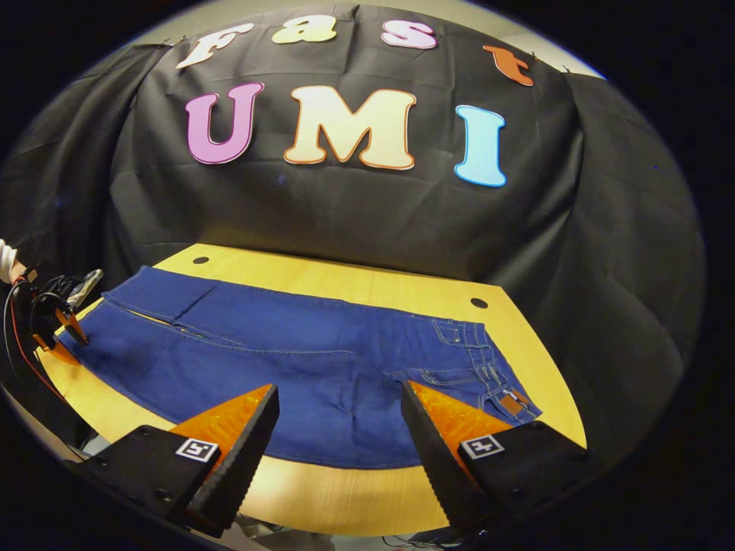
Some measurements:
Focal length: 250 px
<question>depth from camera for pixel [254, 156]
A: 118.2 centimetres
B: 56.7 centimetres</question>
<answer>B</answer>
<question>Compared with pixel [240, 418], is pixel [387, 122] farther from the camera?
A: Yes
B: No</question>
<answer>A</answer>
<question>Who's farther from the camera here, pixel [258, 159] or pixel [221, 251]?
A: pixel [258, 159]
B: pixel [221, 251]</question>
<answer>B</answer>
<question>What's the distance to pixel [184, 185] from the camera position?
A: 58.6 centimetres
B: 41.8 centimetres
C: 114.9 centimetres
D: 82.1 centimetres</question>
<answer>A</answer>
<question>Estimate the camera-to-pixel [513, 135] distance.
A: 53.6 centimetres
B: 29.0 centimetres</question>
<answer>A</answer>
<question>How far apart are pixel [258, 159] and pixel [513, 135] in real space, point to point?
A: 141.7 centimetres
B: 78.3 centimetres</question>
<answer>B</answer>
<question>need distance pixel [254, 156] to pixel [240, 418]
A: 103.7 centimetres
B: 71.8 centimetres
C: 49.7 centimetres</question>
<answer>B</answer>
